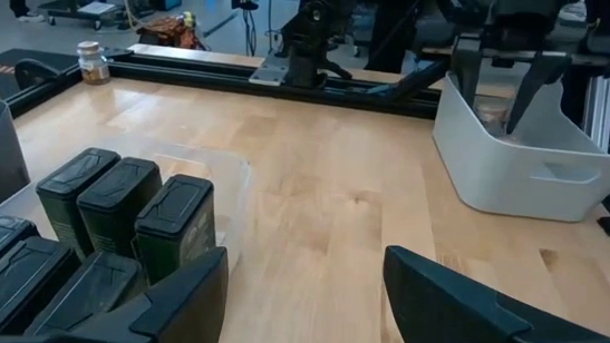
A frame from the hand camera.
For the jar at pixel (93, 60), the width is 4 cm.
The jar at pixel (93, 60) lies at roughly 57 cm from the camera.
